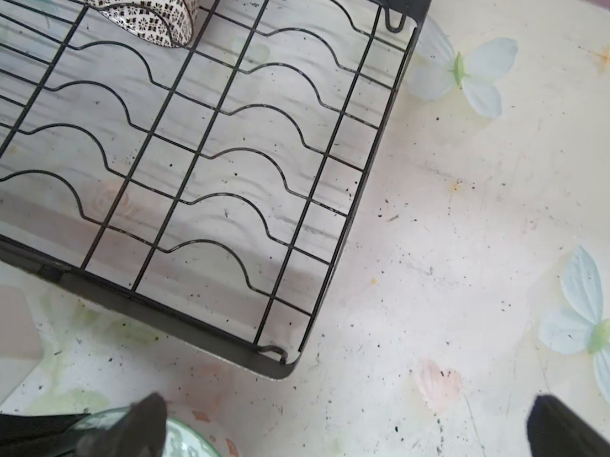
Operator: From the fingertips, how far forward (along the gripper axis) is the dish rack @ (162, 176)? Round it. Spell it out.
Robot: Twenty centimetres
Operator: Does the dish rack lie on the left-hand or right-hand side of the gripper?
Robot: Left
